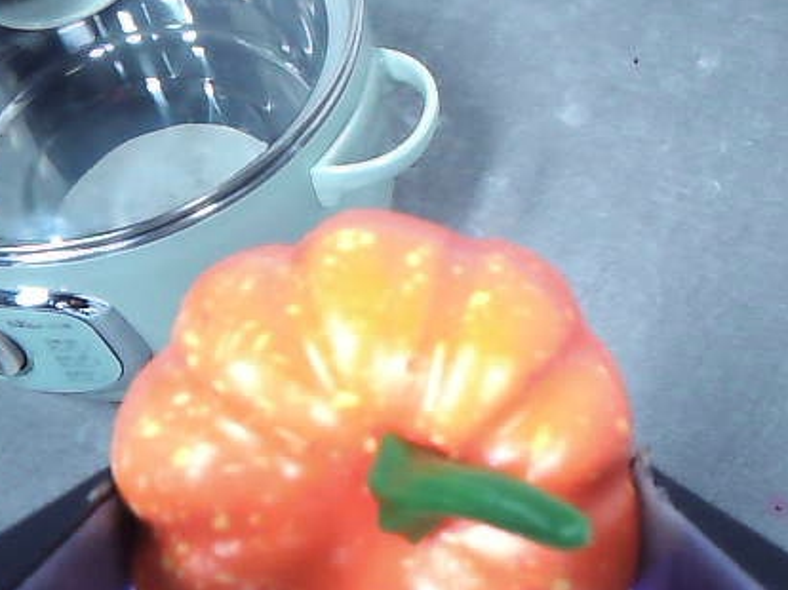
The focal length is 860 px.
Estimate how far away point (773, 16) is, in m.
0.533
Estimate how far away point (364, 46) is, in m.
0.360
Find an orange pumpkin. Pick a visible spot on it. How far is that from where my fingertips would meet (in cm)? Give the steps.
Where the fingertips would meet: pixel (381, 482), depth ≈ 13.4 cm
Orange pumpkin: pixel (332, 341), depth ≈ 10.3 cm
Forward = object depth - fingertip depth = 10.3 - 13.4 = -3.1 cm
Right of the fingertips ≈ -0.6 cm
Down from the fingertips ≈ -2.3 cm
Straight-line distance = √(forward² + right² + down²) = √((-3.1)² + (-0.6)² + (-2.3)²) = 3.9 cm
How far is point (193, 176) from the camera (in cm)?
46.4
